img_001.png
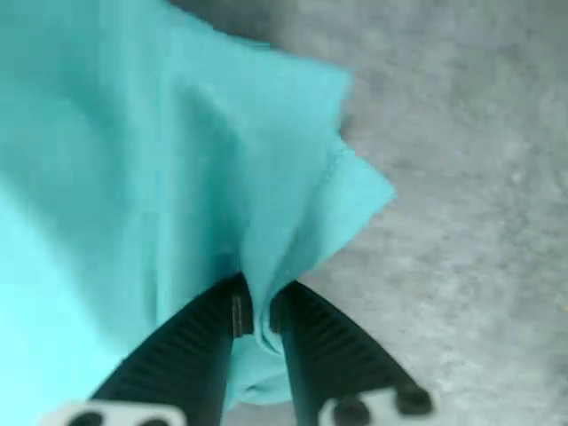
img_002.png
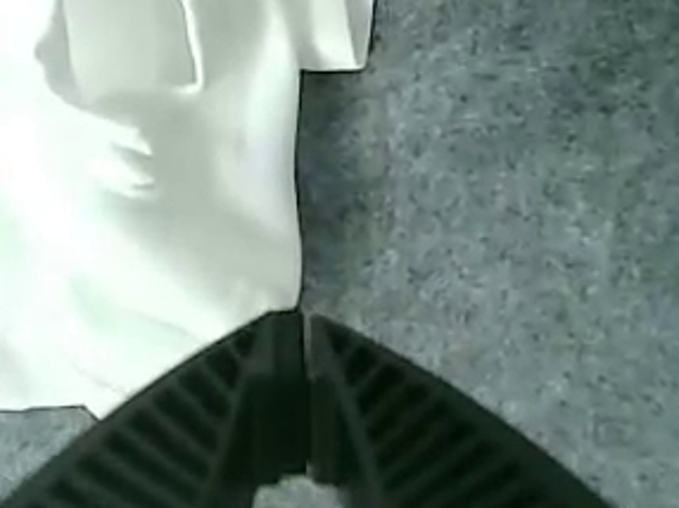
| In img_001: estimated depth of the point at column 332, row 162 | 11.4 cm |
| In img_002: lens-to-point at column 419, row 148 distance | 21.1 cm |
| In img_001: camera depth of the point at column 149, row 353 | 9.2 cm |
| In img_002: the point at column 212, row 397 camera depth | 11.5 cm |
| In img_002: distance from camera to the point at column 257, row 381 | 11.9 cm |
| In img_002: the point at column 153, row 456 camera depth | 10.5 cm |
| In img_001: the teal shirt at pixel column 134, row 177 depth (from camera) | 11.7 cm |
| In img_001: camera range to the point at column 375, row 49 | 10.8 cm |
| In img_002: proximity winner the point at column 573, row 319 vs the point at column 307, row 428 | the point at column 307, row 428 |
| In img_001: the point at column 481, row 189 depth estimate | 12.7 cm |
